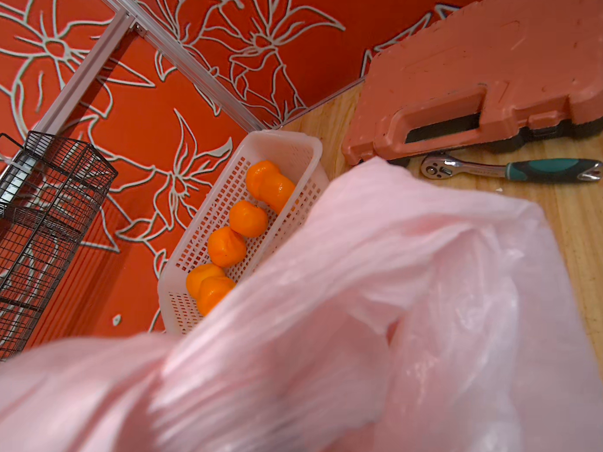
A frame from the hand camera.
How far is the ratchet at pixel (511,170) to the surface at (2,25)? 0.796 metres
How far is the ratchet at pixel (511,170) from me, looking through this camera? 0.314 metres
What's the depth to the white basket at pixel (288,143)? 0.477 metres
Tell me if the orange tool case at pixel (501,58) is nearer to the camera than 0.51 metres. yes
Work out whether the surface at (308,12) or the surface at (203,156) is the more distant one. the surface at (203,156)
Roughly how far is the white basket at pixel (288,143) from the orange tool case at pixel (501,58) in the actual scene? 0.273 metres
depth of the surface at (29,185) 0.455 metres
